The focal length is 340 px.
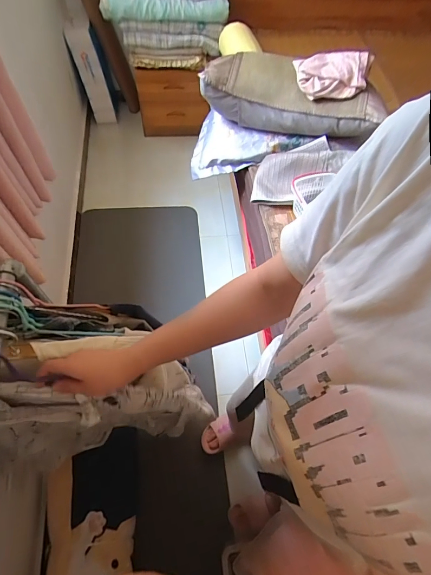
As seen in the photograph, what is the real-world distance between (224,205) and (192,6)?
2.802 ft

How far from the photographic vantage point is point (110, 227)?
1.75 m

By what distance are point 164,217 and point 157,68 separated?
706mm

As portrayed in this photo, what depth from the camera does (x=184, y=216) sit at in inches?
70.51

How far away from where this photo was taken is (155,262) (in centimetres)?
183.8

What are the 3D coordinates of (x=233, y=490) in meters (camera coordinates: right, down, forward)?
(0.062, 0.713, 1.194)

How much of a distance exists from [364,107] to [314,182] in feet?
0.93

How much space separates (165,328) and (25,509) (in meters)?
0.83

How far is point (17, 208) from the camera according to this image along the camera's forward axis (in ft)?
2.24

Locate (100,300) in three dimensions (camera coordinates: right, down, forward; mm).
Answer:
(-607, 70, 1800)

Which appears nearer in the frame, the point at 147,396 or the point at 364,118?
the point at 147,396

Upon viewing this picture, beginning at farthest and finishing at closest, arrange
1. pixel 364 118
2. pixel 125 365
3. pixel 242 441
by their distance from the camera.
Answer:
pixel 242 441 > pixel 364 118 > pixel 125 365

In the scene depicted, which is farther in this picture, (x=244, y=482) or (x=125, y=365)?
(x=244, y=482)

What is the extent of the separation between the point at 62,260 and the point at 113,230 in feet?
0.98

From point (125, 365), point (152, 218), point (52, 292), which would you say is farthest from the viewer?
point (152, 218)

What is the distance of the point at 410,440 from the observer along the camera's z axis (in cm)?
22.7

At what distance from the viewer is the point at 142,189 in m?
1.76

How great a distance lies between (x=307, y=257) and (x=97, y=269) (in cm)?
157.0

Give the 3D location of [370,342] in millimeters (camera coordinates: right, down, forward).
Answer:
(119, 43, 262)

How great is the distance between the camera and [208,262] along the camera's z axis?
1826 mm

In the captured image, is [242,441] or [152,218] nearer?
[242,441]

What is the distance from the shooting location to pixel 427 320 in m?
0.24

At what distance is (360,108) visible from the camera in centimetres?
111.4
